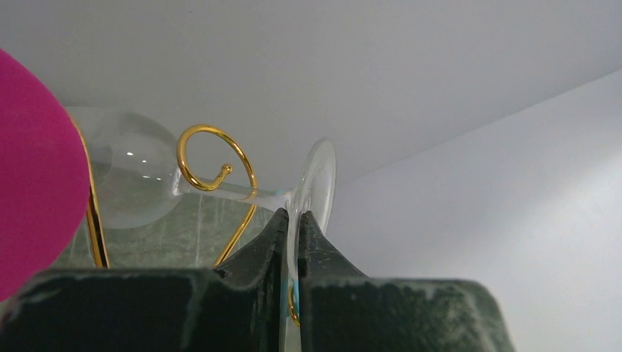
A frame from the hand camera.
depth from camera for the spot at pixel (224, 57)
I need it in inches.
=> 14.4 in
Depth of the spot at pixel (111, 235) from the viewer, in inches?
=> 17.6 in
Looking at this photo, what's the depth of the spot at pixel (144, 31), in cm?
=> 30.8 cm
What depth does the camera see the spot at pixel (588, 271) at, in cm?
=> 63.5 cm
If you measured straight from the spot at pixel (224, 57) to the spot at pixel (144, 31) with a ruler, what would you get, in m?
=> 0.086 m
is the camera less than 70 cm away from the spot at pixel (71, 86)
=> yes
